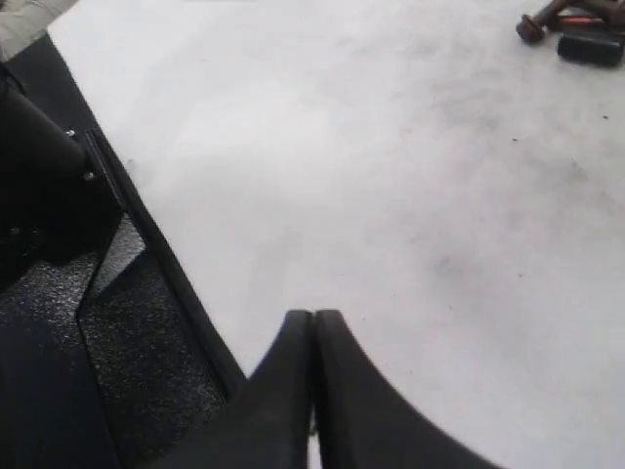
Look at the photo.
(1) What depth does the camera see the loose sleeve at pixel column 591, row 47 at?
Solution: The depth is 11.3 inches.
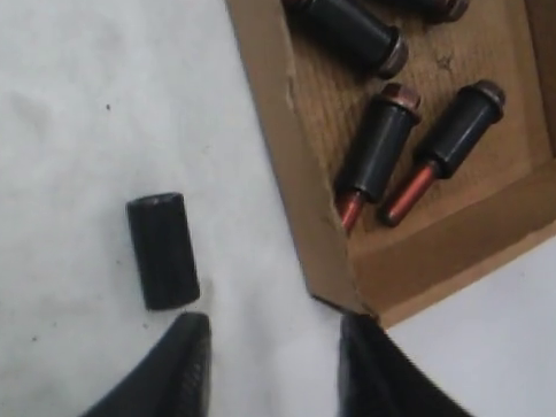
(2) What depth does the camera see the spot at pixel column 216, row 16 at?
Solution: The depth is 7.5 inches.
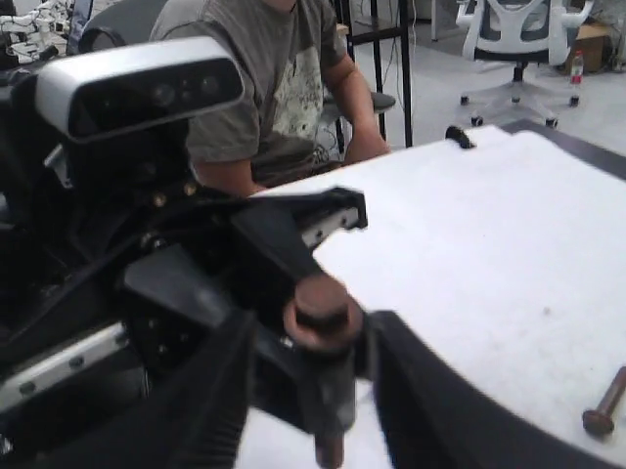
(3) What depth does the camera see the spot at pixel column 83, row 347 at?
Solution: The depth is 6.4 inches.
